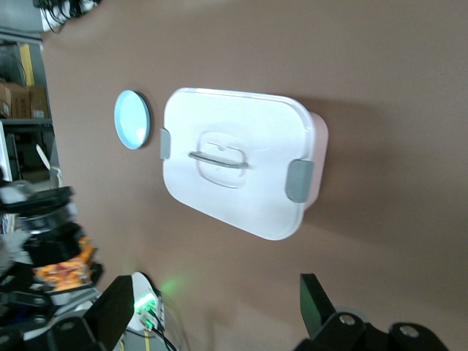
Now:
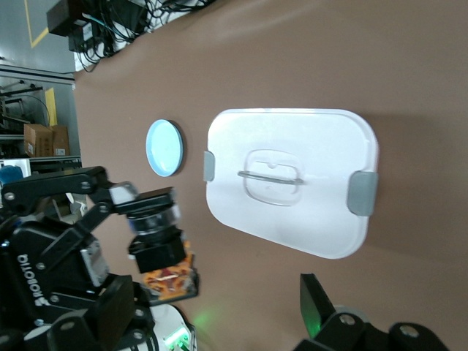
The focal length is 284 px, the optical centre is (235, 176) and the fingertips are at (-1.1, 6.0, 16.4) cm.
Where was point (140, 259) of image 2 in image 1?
[33, 255]
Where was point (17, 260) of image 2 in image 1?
out of view
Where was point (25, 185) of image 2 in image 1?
out of view
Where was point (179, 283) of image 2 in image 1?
[74, 276]
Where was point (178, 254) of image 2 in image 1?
[70, 251]
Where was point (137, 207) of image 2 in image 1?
[29, 207]
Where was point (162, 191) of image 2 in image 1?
[56, 192]
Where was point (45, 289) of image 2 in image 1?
out of view
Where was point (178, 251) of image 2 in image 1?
[71, 248]
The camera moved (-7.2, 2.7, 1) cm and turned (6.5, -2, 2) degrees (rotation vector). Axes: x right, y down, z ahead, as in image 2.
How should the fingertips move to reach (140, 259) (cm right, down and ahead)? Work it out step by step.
Same point in image 1: (33, 255)
Lens distortion: small
Corrected for the turn = (33, 255) rotated by (-6.5, 2, -2) degrees = (43, 296)
Disparity in x = 43 - 140 = -97 px
Pixels from centre = 43 - 235 = -192 px
Depth = (focal length * move right - pixels from centre * move ahead) / disparity = (284 * (-7.2) - (-192) * 1) / (-97) = (-2044.8 - (-192)) / (-97) = -1852.8 / (-97) = 19.1 cm
Right of the camera = (x - centre x) * depth / focal length = (140 - 235) * 19.1 / 284 = -6.4 cm
Down from the camera = (y - centre y) * depth / focal length = (259 - 176) * 19.1 / 284 = 5.6 cm
From the fingertips = (right, down, depth) - fingertips = (-6.4, 5.6, 19.1) - (-1.1, 6.0, 16.4) = (-5.3, -0.4, 2.7) cm
Would closing now pinch that exact spot? no
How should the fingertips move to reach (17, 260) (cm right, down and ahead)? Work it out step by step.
Same point in image 1: out of view, so can't triangulate
Depth ~ 18.6 cm
Right of the camera ~ -14.4 cm
Down from the camera ~ 5.6 cm
From the fingertips = (right, down, depth) - fingertips = (-14.4, 5.6, 18.6) - (-1.1, 6.0, 16.4) = (-13.3, -0.4, 2.2) cm
Would closing now pinch that exact spot? no
